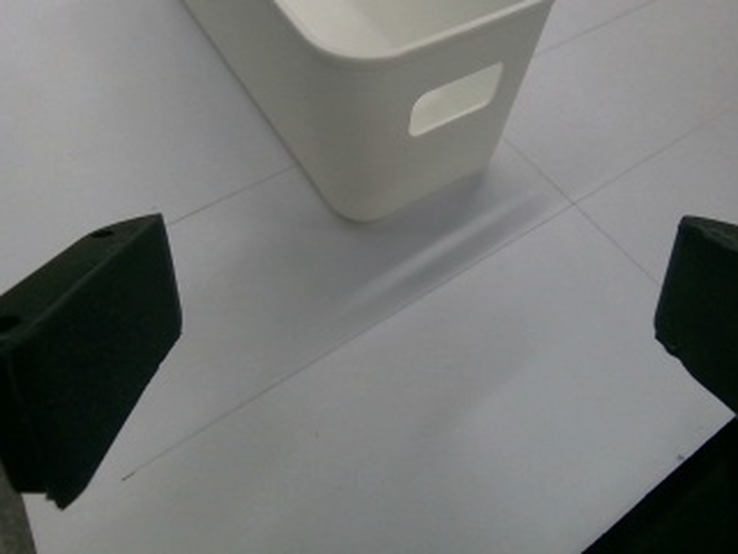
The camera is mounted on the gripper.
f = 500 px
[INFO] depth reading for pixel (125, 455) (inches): 7.0
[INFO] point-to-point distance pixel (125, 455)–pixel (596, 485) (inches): 6.5
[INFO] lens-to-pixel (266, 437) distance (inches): 7.1
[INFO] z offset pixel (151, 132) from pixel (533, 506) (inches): 3.5
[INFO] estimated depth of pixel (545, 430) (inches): 7.2
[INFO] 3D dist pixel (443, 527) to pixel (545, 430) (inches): 2.0
